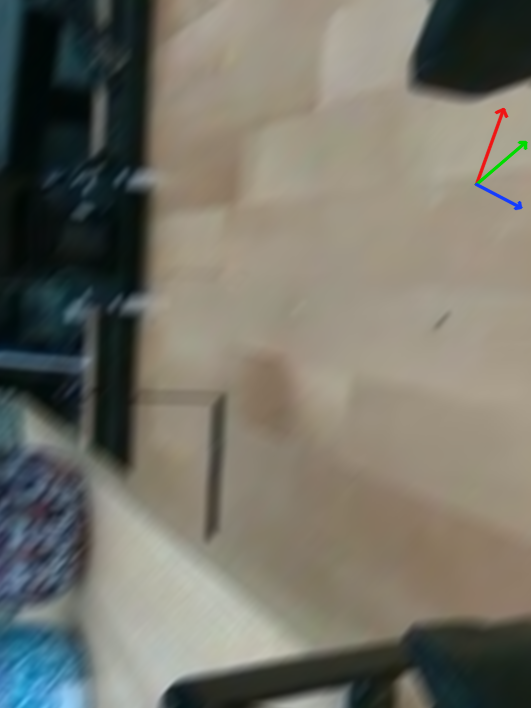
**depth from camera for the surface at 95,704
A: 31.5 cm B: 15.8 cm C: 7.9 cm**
A

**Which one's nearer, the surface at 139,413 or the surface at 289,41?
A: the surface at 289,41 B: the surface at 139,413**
A

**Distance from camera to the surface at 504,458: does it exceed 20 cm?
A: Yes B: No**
A

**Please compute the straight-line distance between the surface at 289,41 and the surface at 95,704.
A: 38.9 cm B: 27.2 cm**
A

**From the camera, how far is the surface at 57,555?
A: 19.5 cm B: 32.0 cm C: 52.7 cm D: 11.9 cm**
B

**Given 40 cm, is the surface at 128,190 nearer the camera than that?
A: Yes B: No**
B

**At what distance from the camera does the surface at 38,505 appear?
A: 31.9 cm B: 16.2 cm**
A

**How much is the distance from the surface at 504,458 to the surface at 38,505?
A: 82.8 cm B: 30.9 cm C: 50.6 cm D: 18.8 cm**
D

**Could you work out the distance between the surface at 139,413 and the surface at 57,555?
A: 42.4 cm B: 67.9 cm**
A

